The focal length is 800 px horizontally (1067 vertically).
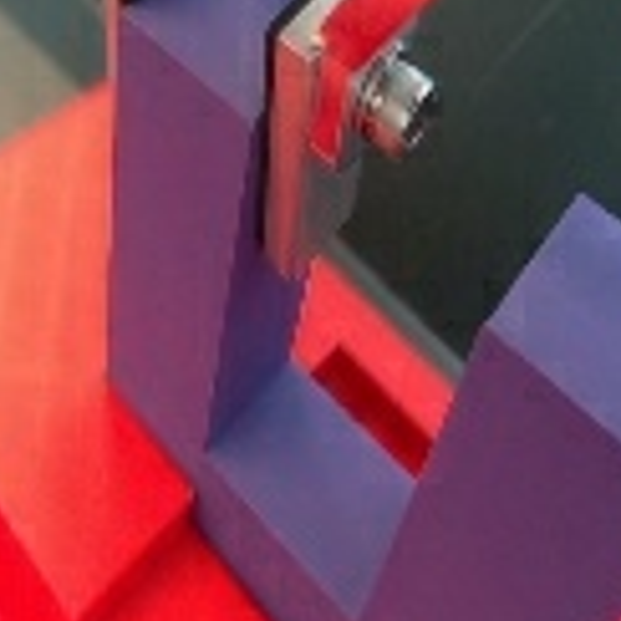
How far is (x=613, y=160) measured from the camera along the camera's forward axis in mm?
246

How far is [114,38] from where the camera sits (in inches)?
5.35

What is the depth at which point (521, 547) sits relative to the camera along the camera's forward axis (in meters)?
0.120

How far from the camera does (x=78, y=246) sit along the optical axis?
0.199 meters

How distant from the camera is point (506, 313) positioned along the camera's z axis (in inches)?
4.39

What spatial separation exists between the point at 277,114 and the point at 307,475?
0.068 metres

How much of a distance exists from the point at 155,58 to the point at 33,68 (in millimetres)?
204

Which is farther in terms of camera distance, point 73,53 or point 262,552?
point 73,53

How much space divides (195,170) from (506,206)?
153 mm

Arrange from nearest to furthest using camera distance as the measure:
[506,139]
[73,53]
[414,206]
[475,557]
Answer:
[475,557], [506,139], [414,206], [73,53]

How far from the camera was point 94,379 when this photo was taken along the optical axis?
0.180 meters

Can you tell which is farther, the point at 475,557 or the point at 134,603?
the point at 134,603

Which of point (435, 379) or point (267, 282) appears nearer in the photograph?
point (267, 282)

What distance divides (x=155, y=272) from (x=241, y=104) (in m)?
0.041

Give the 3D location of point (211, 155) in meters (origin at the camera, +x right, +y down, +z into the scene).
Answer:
(-0.016, -0.019, 0.130)

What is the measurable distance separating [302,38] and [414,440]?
96 millimetres

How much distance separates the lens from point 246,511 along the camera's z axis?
0.161 meters

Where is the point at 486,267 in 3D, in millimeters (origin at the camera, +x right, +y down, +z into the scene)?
(56, -11, 272)

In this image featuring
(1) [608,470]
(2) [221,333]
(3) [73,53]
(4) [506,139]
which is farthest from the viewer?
(3) [73,53]

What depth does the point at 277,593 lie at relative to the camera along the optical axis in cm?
16.5

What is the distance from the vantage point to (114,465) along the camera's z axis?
171 millimetres

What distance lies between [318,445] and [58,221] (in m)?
0.083

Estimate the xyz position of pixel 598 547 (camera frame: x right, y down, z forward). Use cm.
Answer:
(3.8, 2.4, 11.2)
